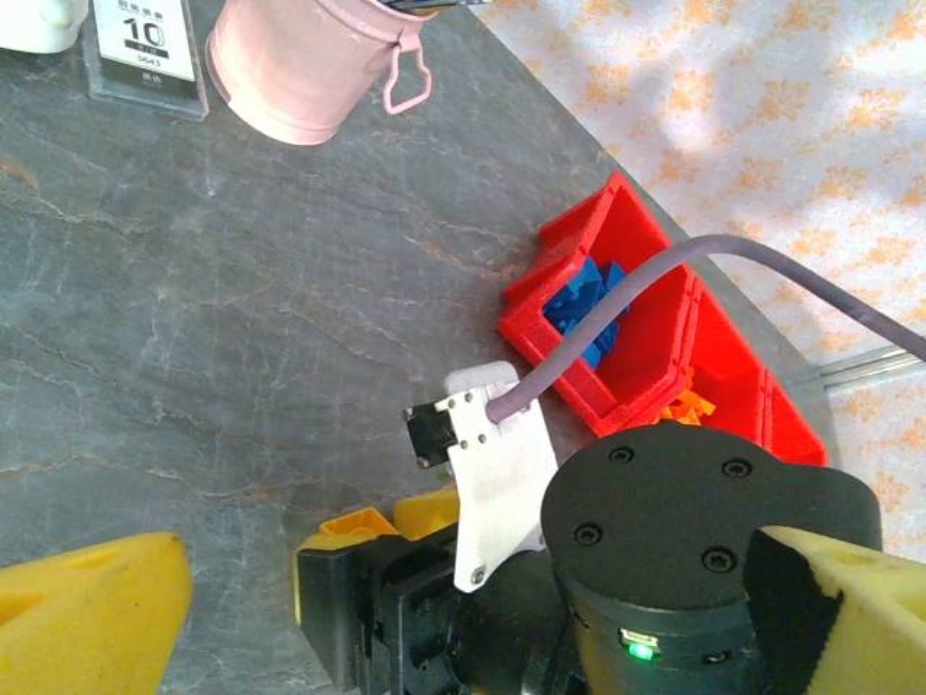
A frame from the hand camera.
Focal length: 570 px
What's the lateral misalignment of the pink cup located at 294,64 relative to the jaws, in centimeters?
Left: 9.2 centimeters.

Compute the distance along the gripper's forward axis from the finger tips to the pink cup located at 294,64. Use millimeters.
270 millimeters.

